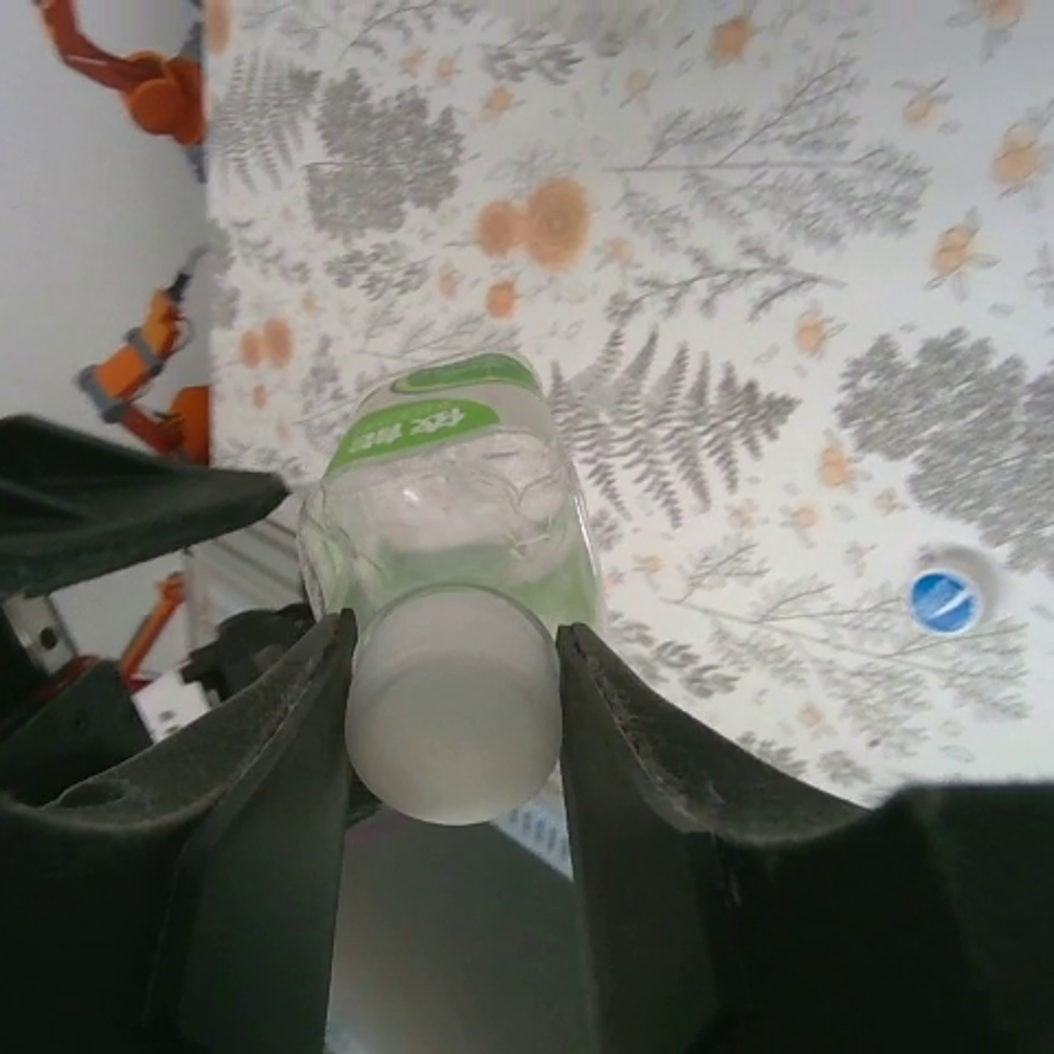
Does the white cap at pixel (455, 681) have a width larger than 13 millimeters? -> yes
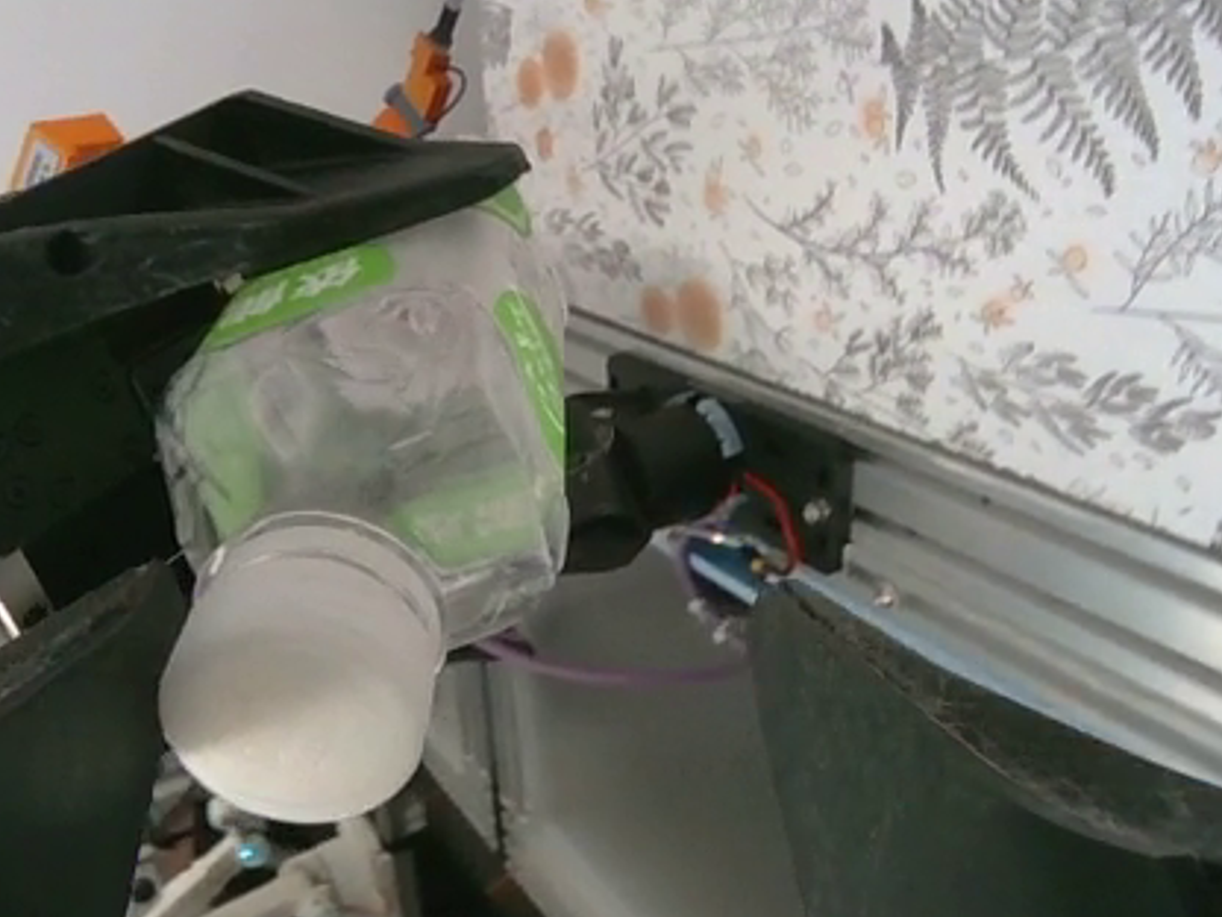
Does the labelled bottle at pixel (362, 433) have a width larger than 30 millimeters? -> yes
